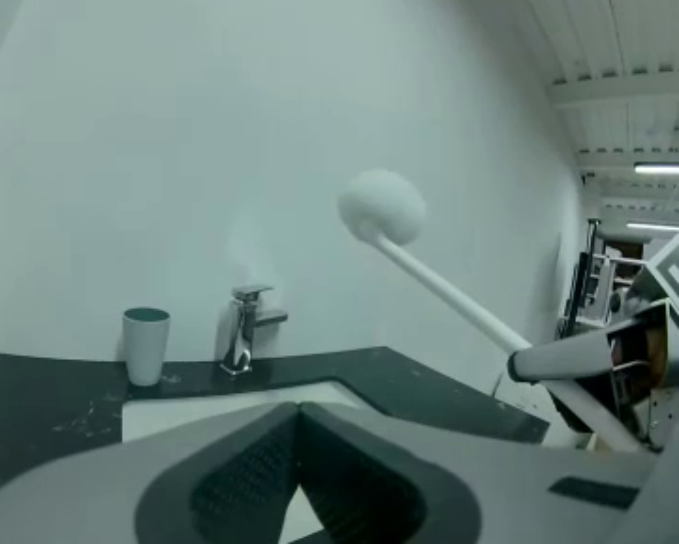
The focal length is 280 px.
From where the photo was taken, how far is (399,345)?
979 mm

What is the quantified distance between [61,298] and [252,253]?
0.385 metres

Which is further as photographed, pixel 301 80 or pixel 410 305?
pixel 410 305

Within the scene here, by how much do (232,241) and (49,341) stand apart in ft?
1.331

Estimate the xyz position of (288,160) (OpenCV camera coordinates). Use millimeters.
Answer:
(-110, -249, 600)

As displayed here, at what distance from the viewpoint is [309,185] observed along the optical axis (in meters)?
0.646

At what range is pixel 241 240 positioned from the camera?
56.4cm

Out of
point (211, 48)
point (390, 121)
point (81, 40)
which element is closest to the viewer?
point (81, 40)

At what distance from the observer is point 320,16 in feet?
1.885

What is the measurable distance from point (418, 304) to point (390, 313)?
150mm

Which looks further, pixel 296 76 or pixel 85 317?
pixel 296 76

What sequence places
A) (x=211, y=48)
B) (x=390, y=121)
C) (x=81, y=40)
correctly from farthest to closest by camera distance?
(x=390, y=121) → (x=211, y=48) → (x=81, y=40)

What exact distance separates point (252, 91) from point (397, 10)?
0.660m

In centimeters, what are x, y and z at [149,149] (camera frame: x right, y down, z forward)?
(-33.4, -22.0, 41.1)

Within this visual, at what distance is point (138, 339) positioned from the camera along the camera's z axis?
15.64 inches

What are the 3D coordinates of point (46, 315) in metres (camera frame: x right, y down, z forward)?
(-0.505, 0.082, 0.339)

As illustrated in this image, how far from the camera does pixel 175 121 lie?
1.412 ft

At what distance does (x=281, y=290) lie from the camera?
2.131 ft

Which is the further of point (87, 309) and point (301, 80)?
point (301, 80)

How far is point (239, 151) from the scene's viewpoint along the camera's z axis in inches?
20.60

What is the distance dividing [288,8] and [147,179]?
1.739 feet

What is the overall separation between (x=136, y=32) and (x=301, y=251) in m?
0.575

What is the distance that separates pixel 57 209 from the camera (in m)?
0.327
